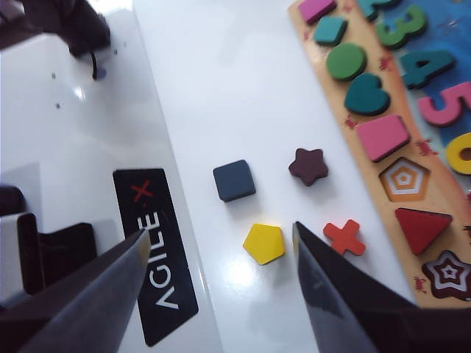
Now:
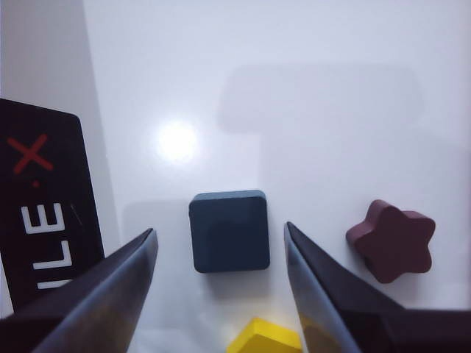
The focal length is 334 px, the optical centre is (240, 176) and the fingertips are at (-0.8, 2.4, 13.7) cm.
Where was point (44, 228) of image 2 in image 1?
[149, 226]
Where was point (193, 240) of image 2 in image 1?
[217, 185]
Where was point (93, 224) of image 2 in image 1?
[173, 219]
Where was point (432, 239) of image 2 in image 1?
[323, 158]
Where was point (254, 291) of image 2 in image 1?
[251, 211]
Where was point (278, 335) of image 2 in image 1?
[266, 226]
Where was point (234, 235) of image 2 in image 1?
[234, 177]
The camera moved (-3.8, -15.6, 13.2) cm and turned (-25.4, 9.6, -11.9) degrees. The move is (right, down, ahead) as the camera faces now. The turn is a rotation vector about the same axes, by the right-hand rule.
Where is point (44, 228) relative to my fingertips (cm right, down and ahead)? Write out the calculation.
Same point in image 1: (149, 226)
Lens distortion: small
With the camera's turn undone = (149, 226) rotated by (25.4, -9.6, 11.9) degrees = (86, 44)
Parallax in y = 44 − 228 = -184 px
Pixels from centre = 44 − 176 = -132 px
Depth = (focal length × move down − pixels from centre × move ahead) ÷ parallax = (334 × (-15.6) − (-132) × 13.2) ÷ (-184) = (-5210.4 − (-1742.4)) ÷ (-184) = -3468 ÷ (-184) = 18.8 cm
Right of the camera = (x − centre x) × depth ÷ focal length = (44 − 240) × 18.8 ÷ 334 = -11.0 cm
Down from the camera = (y − centre y) × depth ÷ focal length = (228 − 176) × 18.8 ÷ 334 = 2.9 cm
Offset = (right, down, depth) − fingertips = (-11.0, 2.9, 18.8) − (-0.8, 2.4, 13.7) = (-10.2, 0.5, 5.1) cm
Between the fingers? no
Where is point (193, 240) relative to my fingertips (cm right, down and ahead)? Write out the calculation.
Same point in image 1: (217, 185)
Lens distortion: small
With the camera's turn undone = (217, 185) rotated by (25.4, -9.6, 11.9) degrees = (169, 15)
Parallax in y = 15 − 240 = -225 px
Pixels from centre = 15 − 176 = -161 px
Depth = (focal length × move down − pixels from centre × move ahead) ÷ parallax = (334 × (-15.6) − (-161) × 13.2) ÷ (-225) = (-5210.4 − (-2125.2)) ÷ (-225) = -3085.2 ÷ (-225) = 13.7 cm
Right of the camera = (x − centre x) × depth ÷ focal length = (193 − 240) × 13.7 ÷ 334 = -1.9 cm
Down from the camera = (y − centre y) × depth ÷ focal length = (240 − 176) × 13.7 ÷ 334 = 2.6 cm
Offset = (right, down, depth) − fingertips = (-1.9, 2.6, 13.7) − (-0.8, 2.4, 13.7) = (-1.1, 0.2, 0.0) cm
Between the fingers? yes
